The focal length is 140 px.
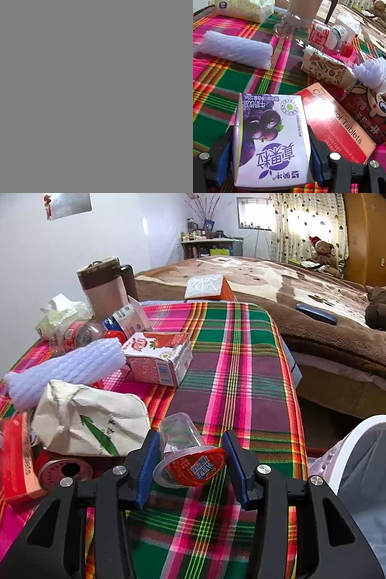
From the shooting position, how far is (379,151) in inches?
6.30

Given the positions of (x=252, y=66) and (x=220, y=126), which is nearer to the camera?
(x=220, y=126)

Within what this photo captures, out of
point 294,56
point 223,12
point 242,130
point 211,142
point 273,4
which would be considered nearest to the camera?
point 242,130

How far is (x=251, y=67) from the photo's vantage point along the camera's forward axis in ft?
0.624

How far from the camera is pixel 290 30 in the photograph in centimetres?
23.4

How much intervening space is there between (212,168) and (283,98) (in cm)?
7.0

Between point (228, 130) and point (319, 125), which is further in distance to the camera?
point (319, 125)

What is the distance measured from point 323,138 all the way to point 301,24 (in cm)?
19.2

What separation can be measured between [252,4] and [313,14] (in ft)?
0.493

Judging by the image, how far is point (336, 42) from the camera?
0.816ft

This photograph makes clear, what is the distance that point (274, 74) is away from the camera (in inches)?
7.65

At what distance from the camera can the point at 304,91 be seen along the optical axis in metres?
0.163

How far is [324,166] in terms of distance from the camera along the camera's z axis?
0.075m

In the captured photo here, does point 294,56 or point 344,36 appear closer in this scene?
point 294,56

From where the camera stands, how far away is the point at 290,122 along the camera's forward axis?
0.324ft

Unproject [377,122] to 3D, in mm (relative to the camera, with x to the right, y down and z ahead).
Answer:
(105, 30, 142)

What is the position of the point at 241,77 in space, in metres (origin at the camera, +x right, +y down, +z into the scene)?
(-0.061, -0.024, 0.173)

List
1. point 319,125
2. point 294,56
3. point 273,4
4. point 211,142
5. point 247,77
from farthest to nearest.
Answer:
point 273,4 → point 294,56 → point 247,77 → point 319,125 → point 211,142

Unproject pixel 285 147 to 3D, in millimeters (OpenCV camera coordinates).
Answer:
(-2, 32, 87)

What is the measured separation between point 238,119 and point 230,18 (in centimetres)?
29.8

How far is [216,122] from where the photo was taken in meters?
0.127

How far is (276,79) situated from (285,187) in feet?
0.461
